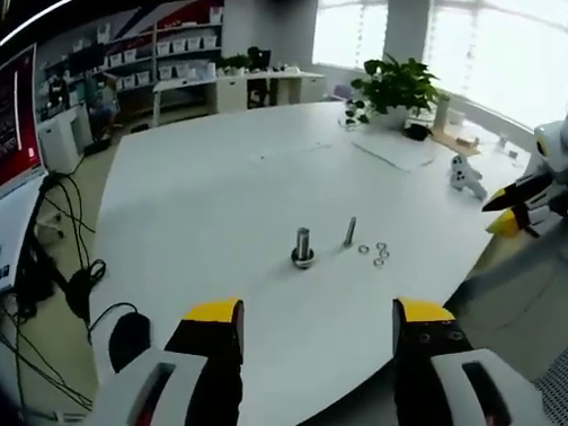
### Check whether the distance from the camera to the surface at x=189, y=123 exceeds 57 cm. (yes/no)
Yes

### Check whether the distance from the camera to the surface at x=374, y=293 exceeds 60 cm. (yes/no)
No

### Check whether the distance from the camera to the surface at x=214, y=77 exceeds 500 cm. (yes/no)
No

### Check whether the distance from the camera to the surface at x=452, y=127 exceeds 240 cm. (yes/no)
No

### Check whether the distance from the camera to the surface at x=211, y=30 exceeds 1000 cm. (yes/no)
No

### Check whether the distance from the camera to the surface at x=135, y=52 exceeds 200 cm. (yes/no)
Yes

